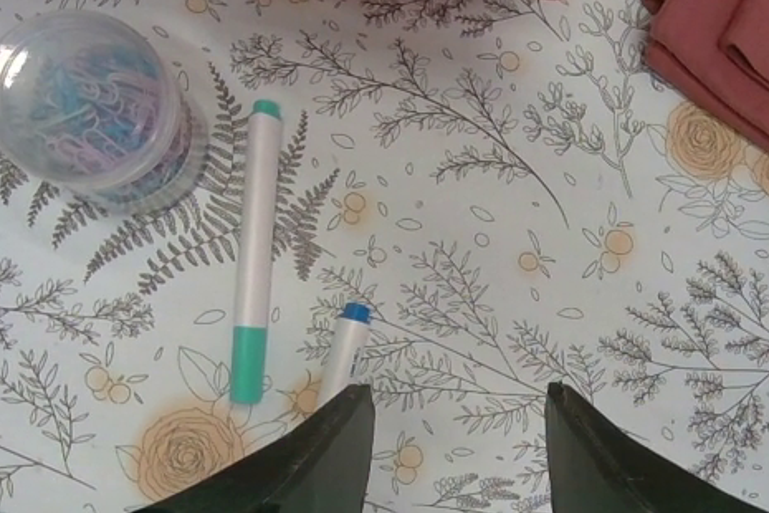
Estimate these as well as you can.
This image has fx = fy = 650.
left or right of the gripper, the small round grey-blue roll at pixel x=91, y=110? left
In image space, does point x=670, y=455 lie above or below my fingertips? below
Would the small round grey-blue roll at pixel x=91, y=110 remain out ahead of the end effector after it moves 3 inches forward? yes
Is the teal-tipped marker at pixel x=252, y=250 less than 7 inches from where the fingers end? yes
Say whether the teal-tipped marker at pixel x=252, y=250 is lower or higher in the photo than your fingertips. higher
